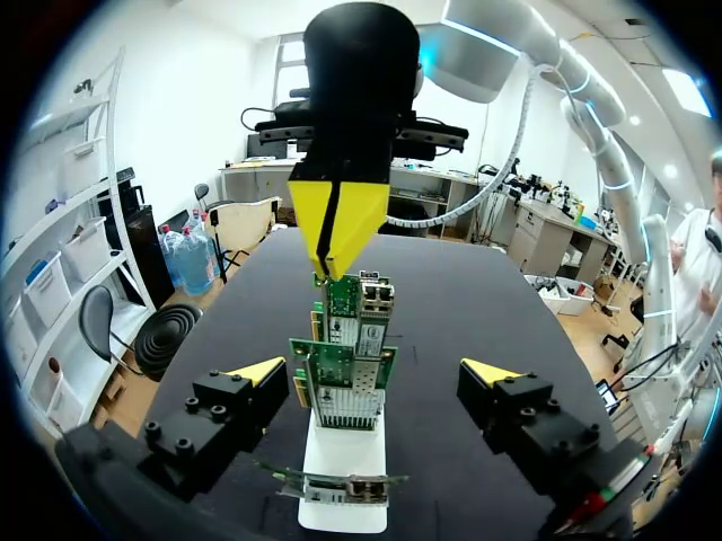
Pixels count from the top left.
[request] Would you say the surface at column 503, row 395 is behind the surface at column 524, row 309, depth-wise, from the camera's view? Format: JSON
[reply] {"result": false}
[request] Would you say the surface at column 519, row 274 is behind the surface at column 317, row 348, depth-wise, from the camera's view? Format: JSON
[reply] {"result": true}
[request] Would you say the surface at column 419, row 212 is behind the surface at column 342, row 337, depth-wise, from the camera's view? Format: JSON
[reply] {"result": true}
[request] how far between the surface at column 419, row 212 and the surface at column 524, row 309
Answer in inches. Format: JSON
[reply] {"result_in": 91.1}
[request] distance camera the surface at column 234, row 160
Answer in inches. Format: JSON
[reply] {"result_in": 93.5}
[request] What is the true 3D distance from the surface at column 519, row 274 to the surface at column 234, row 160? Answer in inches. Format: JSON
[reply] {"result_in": 124.6}
